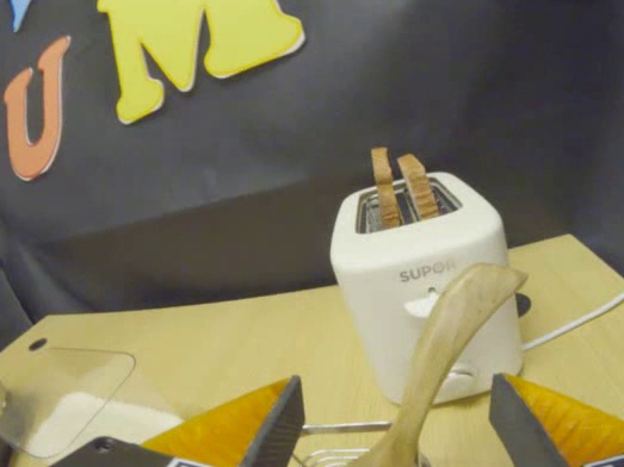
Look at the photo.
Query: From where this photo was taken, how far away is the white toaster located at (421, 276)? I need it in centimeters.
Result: 23.3 centimeters.
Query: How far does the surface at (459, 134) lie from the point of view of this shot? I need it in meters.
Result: 0.405 meters.
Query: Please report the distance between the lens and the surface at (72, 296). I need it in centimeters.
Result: 82.7 centimeters.
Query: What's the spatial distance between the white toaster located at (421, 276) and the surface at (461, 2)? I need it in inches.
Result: 13.0 inches.
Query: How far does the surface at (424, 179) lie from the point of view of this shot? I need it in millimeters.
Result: 301 millimeters.
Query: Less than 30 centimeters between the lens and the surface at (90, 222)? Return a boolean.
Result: False
